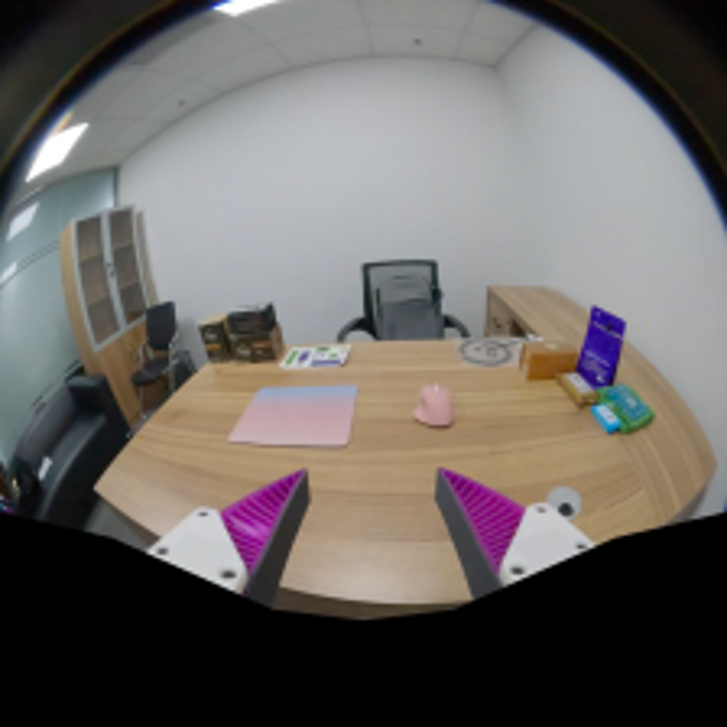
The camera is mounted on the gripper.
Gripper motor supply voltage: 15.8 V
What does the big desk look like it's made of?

It seems to be made of wood or a wood-look laminate.

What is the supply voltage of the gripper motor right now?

The gripper motor supply is reading 15.8 V.

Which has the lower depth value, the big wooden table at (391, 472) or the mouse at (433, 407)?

the big wooden table

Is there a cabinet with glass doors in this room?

Yes, a tall cabinet with glass-paned doors stands on the left.

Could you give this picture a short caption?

Robot gripper facing an office desk

